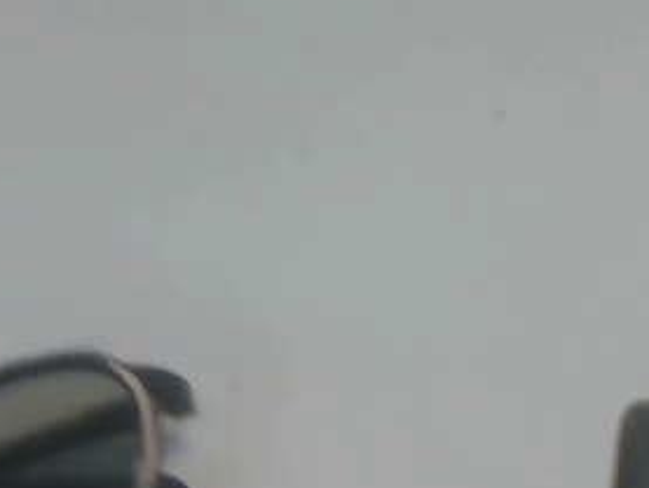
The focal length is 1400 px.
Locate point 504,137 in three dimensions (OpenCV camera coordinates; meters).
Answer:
(0.056, -0.033, 0.446)

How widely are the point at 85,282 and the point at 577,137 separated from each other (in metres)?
0.156

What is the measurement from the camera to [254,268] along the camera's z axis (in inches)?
16.11

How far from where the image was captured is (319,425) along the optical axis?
355 mm

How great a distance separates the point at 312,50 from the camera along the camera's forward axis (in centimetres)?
50.9

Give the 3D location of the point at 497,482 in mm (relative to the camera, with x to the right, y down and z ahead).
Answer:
(40, 55, 330)

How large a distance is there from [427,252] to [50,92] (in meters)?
0.171

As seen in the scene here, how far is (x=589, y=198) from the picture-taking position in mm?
414

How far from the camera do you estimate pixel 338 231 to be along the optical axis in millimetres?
419

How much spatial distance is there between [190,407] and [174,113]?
0.146 m

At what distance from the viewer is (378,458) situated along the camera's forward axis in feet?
1.124

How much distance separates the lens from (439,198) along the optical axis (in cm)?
42.5

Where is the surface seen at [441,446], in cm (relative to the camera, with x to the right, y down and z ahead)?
(2.8, 4.9, 34.2)

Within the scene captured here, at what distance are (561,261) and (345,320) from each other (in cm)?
6.0

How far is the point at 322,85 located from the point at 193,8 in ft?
0.273

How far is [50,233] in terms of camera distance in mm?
433

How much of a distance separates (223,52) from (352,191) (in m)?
0.107

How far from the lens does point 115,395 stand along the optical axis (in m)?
0.361
